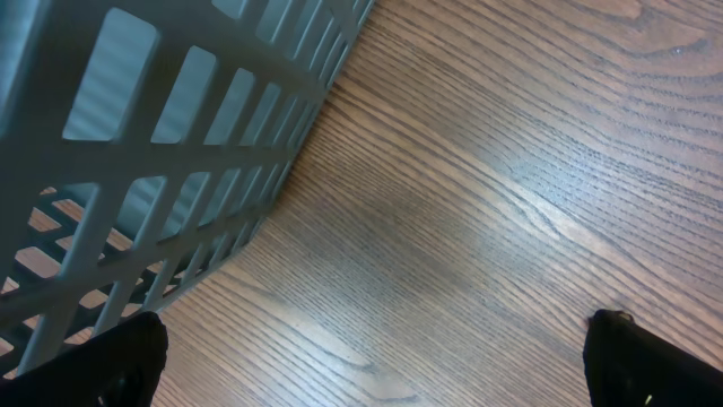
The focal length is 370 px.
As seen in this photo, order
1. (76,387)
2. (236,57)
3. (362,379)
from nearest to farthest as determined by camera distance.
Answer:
(76,387)
(236,57)
(362,379)

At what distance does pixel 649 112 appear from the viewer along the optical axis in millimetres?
216

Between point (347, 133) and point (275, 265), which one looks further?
point (275, 265)

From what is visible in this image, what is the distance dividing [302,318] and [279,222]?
0.243ft

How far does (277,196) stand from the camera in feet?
0.842

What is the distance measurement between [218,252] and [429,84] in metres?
0.165

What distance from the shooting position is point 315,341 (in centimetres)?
27.5

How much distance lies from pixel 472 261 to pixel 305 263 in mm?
118

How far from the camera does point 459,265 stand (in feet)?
0.813

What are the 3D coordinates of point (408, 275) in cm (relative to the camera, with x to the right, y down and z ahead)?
(3.2, 4.9, 25.5)

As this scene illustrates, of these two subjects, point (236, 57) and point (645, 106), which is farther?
point (645, 106)

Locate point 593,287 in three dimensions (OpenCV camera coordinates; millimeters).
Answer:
(147, 53, 232)

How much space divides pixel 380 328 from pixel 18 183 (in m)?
0.231

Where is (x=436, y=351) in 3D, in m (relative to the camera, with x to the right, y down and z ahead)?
(0.052, 0.103, 0.257)

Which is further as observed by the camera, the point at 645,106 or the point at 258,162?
the point at 645,106

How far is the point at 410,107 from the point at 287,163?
0.089 meters

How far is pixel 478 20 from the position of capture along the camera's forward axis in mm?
230

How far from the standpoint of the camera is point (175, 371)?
0.304 meters

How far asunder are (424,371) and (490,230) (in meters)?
0.111

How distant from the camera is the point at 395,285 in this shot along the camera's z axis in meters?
0.258

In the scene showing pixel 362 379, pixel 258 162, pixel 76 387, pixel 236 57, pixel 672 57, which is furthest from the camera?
pixel 362 379

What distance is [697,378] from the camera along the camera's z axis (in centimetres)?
6.3

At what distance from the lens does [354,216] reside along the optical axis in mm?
259
